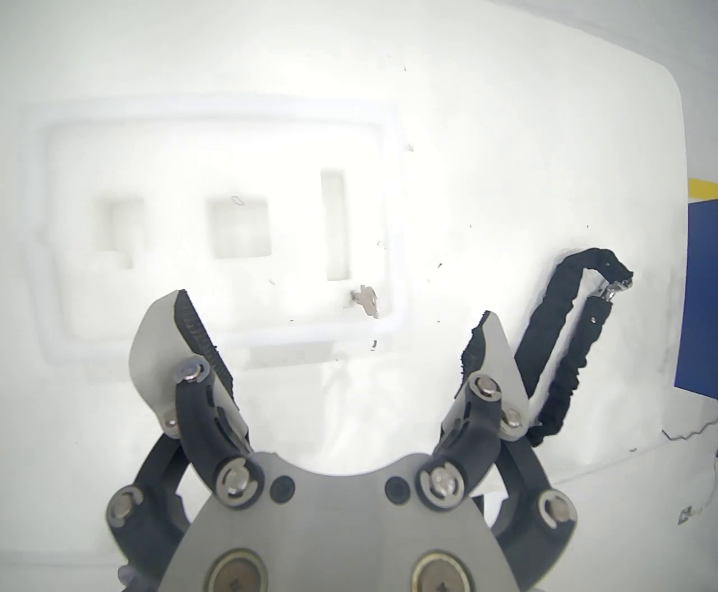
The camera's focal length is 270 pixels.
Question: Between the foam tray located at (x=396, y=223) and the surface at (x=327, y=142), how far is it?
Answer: Around 104 millimetres, point to point.

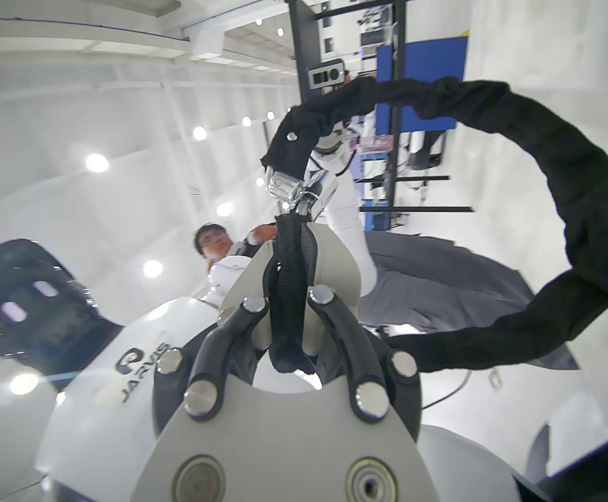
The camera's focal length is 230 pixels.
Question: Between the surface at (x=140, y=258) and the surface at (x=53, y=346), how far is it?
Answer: Around 3647 millimetres, point to point.

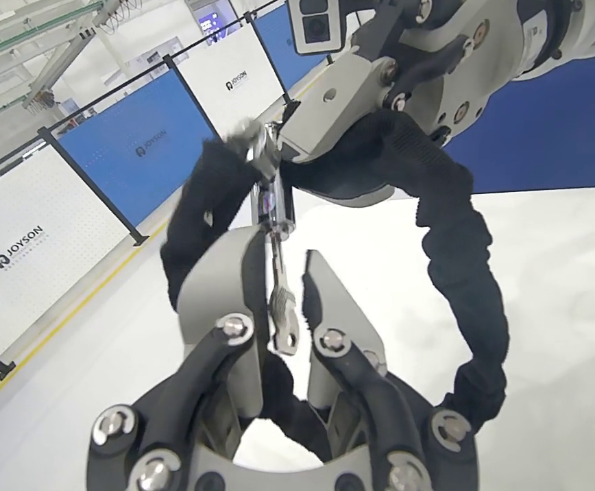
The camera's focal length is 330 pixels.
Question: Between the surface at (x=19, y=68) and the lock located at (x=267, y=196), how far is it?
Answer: Around 7355 millimetres, point to point.

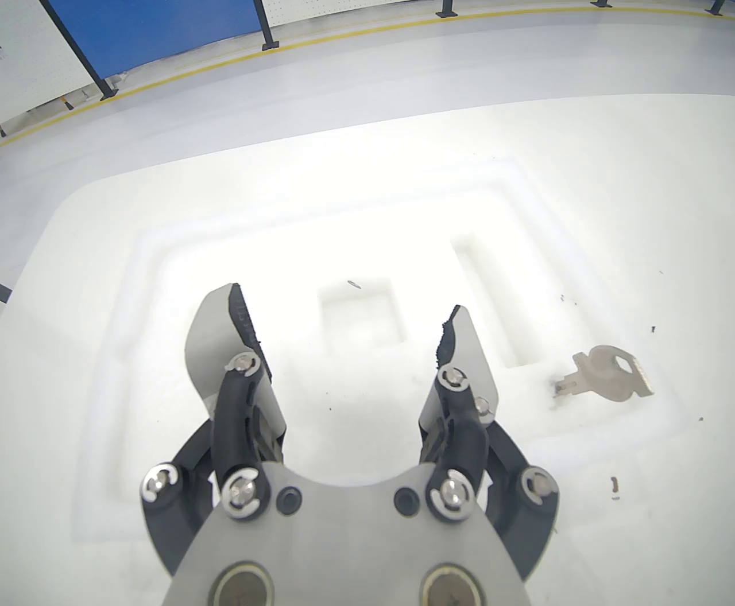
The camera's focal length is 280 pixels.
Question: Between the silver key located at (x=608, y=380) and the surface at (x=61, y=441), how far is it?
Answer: Around 349 millimetres, point to point.

